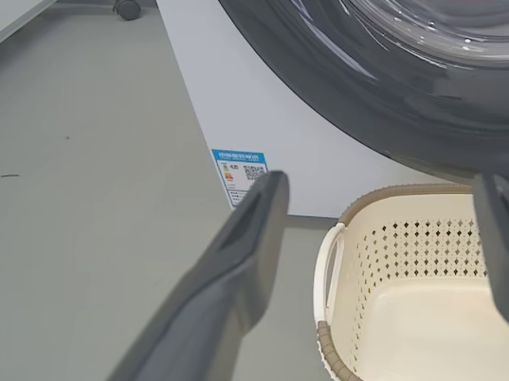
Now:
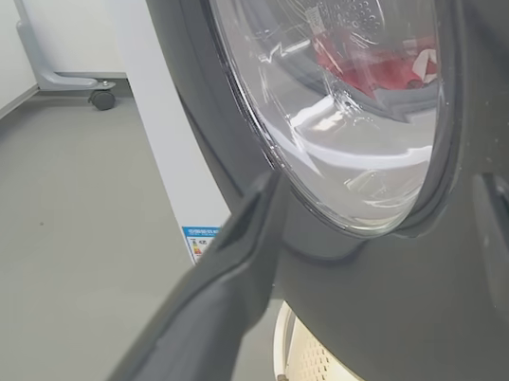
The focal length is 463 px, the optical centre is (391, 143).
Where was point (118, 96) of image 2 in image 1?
[143, 5]
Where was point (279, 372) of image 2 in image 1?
[319, 318]
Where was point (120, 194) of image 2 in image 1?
[148, 110]
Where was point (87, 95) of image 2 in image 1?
[112, 3]
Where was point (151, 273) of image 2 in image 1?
[179, 194]
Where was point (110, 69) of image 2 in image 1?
out of view
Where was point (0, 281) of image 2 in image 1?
[27, 195]
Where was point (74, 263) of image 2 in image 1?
[101, 180]
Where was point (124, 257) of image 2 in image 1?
[152, 176]
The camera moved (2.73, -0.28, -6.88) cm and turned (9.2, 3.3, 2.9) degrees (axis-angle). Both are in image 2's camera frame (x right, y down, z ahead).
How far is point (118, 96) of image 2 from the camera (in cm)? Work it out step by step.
Same point in image 1: (143, 5)
Lens distortion: small
With the camera's turn undone = (143, 5) rotated by (-9.2, -3.3, -2.9) degrees = (111, 93)
Disparity in x = 111 − 118 = -7 px, too small to triangulate
Depth by eye ≈ 121.8 cm
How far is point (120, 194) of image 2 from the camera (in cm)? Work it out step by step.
Same point in image 1: (148, 110)
Lens distortion: small
With the camera's turn undone = (148, 110) rotated by (-9.2, -3.3, -2.9) degrees = (112, 198)
Disparity in x = 112 − 120 = -8 px, too small to triangulate
Depth by eye ≈ 87.1 cm
